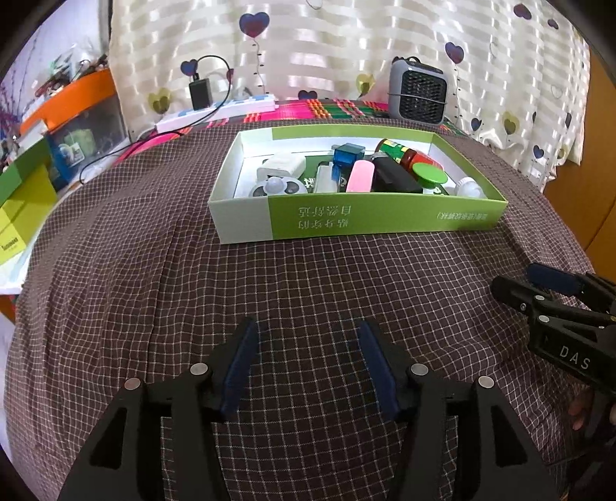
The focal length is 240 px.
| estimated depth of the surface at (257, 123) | 12.6 inches |
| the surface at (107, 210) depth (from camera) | 7.8 inches |
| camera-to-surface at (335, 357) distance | 4.4 inches |
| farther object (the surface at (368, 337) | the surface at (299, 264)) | the surface at (299, 264) |
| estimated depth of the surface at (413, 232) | 6.6 inches |
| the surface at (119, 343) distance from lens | 4.2 inches |
